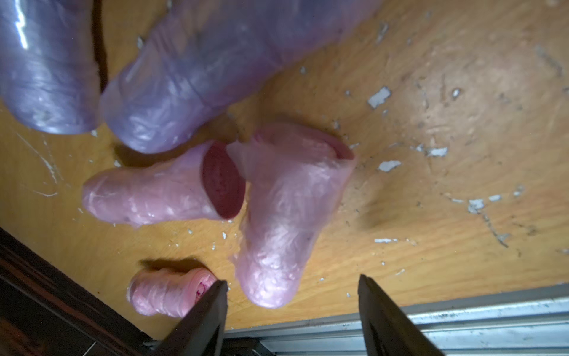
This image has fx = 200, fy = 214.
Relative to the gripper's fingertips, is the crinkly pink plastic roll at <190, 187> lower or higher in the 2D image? Higher
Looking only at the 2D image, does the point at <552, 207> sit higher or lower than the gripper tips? Higher
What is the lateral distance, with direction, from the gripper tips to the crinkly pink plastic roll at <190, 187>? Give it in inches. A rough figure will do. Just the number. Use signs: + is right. -2
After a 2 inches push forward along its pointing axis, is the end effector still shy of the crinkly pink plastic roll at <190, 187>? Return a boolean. False
